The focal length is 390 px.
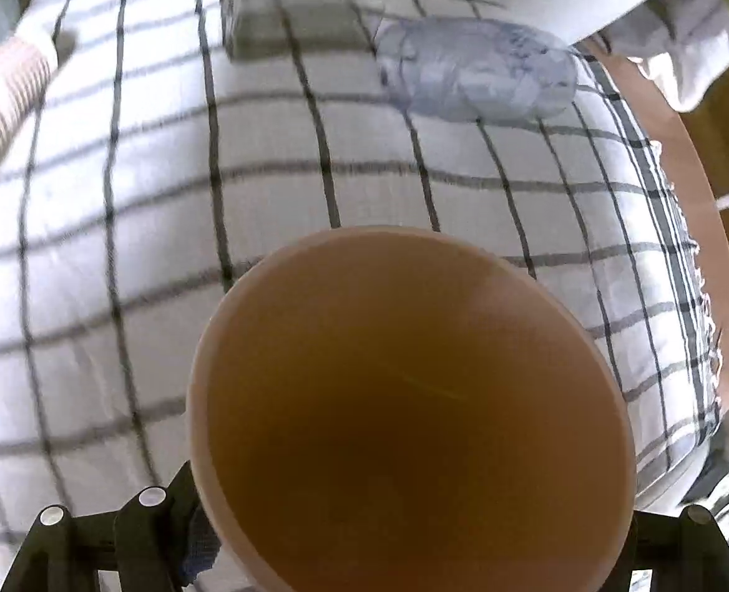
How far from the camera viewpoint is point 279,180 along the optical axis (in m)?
0.19

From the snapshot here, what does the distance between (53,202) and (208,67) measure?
0.12 meters

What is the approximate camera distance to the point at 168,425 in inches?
6.18

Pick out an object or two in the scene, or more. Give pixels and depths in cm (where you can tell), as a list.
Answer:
- grey box (284, 10): 21.3 cm
- tan cup (409, 439)

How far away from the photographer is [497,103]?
0.20 meters

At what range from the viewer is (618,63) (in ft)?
1.10

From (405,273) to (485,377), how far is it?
3.2cm

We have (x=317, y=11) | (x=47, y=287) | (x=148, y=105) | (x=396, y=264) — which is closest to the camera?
(x=396, y=264)

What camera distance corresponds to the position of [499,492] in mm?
82

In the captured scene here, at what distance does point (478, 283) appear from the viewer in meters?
0.08

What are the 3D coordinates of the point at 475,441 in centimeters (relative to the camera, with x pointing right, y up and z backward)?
(2.9, -3.8, -9.2)

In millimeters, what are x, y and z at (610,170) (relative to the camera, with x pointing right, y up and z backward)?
(208, 111, -267)

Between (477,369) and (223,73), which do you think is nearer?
(477,369)

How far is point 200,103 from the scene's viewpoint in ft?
0.63

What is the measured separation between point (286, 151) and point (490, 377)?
166mm

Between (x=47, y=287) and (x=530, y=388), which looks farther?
(x=47, y=287)

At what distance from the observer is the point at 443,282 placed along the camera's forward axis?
3.09 inches

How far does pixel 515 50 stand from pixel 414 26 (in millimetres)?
59
